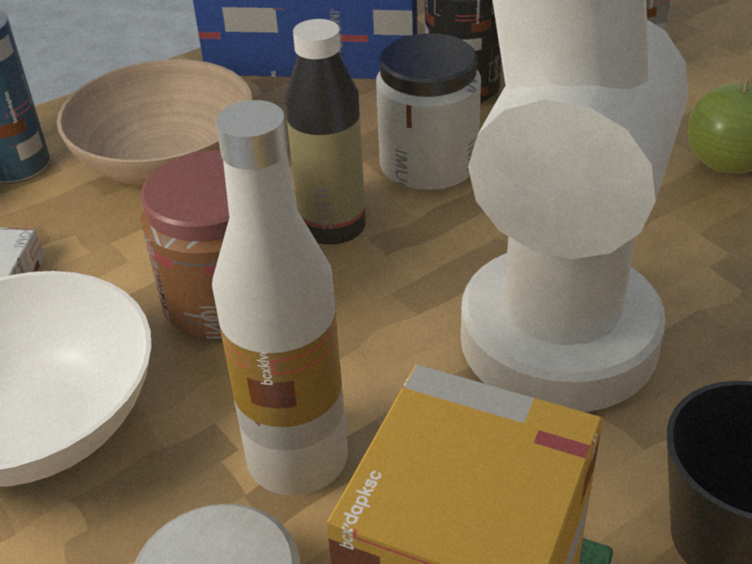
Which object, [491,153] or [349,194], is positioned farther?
[349,194]

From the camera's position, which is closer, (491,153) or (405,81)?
(491,153)

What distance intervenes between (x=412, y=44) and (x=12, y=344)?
0.359m

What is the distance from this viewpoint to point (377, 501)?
0.310 metres

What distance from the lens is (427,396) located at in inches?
13.47

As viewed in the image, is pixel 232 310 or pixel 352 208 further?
pixel 352 208

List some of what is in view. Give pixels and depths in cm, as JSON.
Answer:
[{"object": "bottle", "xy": [277, 312], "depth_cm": 47.8}, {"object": "jar", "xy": [427, 110], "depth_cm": 72.9}]

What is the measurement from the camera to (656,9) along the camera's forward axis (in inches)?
33.22

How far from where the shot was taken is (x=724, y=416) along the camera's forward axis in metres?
0.530

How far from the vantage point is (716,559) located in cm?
50.1

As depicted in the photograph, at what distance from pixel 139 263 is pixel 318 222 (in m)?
0.134

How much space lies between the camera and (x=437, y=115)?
28.81 inches

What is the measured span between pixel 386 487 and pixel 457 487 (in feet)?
0.073

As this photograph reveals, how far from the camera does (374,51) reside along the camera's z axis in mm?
896

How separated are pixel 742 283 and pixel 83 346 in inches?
17.51

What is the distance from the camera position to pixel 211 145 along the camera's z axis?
29.77 inches

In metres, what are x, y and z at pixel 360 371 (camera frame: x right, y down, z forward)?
(-0.010, 0.057, 0.641)

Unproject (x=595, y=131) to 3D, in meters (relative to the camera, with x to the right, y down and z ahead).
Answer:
(0.105, -0.073, 0.483)
